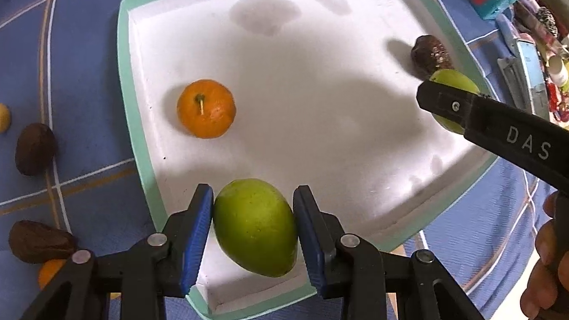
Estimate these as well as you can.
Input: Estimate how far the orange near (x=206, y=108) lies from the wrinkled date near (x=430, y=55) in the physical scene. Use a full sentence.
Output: The distance of the wrinkled date near (x=430, y=55) from the orange near (x=206, y=108) is about 18.2 centimetres.
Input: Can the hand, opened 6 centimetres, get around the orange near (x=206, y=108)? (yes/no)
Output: yes
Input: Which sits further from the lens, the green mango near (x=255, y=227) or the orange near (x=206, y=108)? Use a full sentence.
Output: Comparing how far the orange near (x=206, y=108) and the green mango near (x=255, y=227) are from the camera, the farther is the orange.
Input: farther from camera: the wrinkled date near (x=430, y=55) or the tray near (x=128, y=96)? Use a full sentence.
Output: Between the wrinkled date near (x=430, y=55) and the tray near (x=128, y=96), the greater distance from the camera belongs to the wrinkled date.
